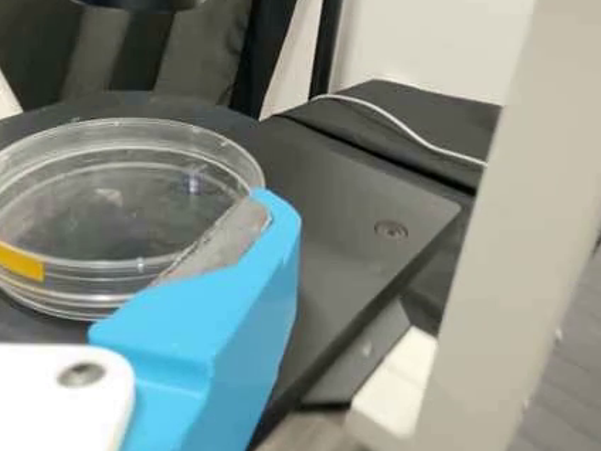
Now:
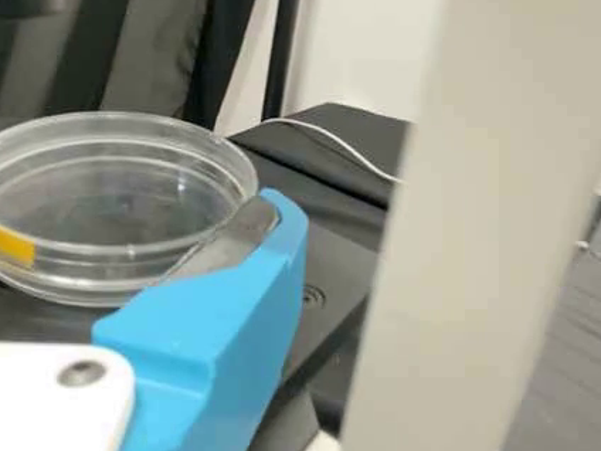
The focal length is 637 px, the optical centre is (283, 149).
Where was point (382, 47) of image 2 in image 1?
[427, 26]
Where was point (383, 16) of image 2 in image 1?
out of view
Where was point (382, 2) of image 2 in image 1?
out of view
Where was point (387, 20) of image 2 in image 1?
out of view
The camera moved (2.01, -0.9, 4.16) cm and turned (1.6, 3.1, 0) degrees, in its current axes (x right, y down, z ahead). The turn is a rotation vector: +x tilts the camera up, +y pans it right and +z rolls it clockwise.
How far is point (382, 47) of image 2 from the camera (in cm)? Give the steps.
In image 1: (427, 26)
Lens distortion: small
With the camera's turn undone = (427, 26) rotated by (-1.6, -3.1, 0) degrees = (391, 46)
Disparity in x = 391 - 382 = 9 px, too small to triangulate
Depth ~ 90.5 cm
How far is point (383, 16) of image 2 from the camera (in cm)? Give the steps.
In image 1: out of view, so can't triangulate
Depth ~ 88.9 cm
